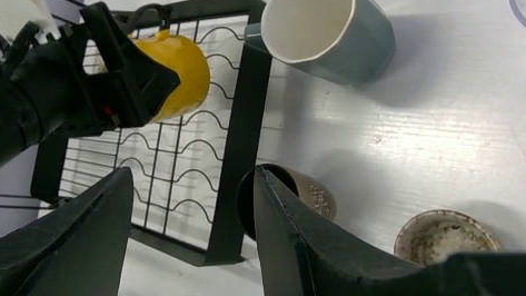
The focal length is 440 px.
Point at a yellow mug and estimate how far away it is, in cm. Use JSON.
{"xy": [174, 51], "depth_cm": 43.6}
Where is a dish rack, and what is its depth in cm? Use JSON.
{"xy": [189, 160], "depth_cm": 54.2}
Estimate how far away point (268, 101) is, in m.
0.493
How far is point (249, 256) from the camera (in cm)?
47.2
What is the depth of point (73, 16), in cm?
86.2
